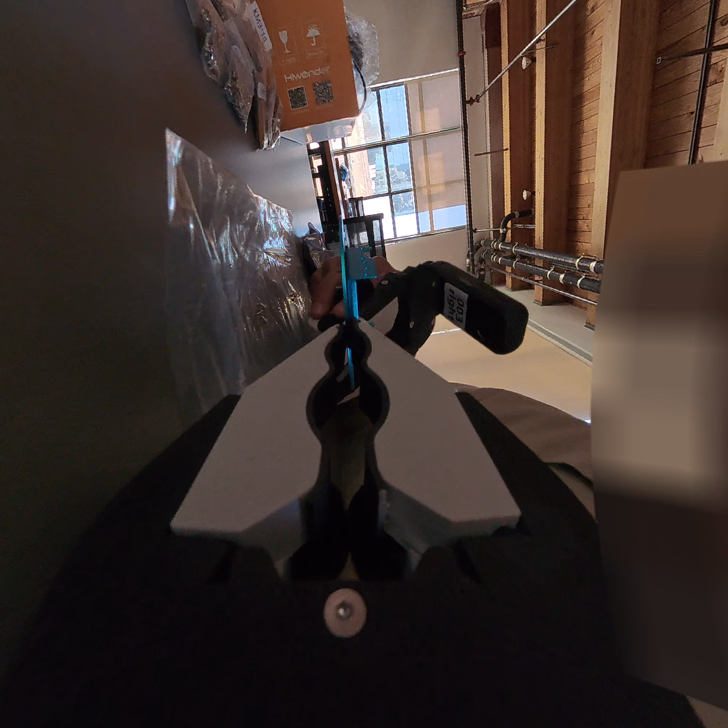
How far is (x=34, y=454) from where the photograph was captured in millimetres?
68

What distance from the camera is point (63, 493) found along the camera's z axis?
2.88 inches

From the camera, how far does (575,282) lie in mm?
3736

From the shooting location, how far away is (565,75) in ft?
13.254

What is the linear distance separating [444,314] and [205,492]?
12.13 inches

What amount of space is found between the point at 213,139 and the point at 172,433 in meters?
0.162

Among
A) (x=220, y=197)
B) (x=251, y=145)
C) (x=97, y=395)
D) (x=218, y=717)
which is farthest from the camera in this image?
(x=251, y=145)

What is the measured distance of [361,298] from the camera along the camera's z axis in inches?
11.67

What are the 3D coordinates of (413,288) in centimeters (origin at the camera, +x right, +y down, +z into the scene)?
(4.2, -6.5, 30.6)

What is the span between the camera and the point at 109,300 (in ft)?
0.308

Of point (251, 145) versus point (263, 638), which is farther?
point (251, 145)

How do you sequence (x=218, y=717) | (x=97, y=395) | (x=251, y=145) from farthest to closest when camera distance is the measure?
1. (x=251, y=145)
2. (x=97, y=395)
3. (x=218, y=717)

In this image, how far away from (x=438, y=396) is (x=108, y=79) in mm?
136

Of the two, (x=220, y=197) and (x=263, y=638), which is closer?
(x=263, y=638)

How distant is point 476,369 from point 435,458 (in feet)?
12.862

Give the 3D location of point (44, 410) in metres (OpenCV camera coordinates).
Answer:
(-0.064, 0.009, 0.072)

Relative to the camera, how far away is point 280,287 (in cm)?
28.9

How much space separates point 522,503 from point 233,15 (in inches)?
12.46

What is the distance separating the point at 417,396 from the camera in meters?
0.095

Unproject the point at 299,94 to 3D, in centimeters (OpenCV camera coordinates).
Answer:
(-5.9, -25.1, 33.2)

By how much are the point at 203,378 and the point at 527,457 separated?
0.377 ft

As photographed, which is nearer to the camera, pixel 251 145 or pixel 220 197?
pixel 220 197

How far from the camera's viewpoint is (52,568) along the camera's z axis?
0.069 meters
